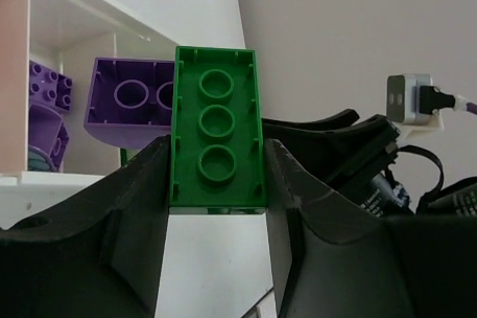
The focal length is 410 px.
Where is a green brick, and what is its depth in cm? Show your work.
Pixel: (215, 125)
Opposite edges: (171, 129), (261, 132)
Apparent size = √((261 - 171)² + (132 - 129)²) = 90 px
Real size ≈ 3.2 cm
Distance = focal length × real size / apparent size = 410 × 3.2 / 90 = 14.6 cm
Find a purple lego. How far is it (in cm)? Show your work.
Pixel: (129, 100)
Opposite edges: (126, 147), (131, 60)
Apparent size = √((131 - 126)² + (147 - 60)²) = 87 px
Real size ≈ 3.8 cm
Distance = focal length × real size / apparent size = 410 × 3.8 / 87 = 17.9 cm
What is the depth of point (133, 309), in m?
0.086
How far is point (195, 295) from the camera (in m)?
0.500
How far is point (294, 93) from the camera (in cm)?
86.9
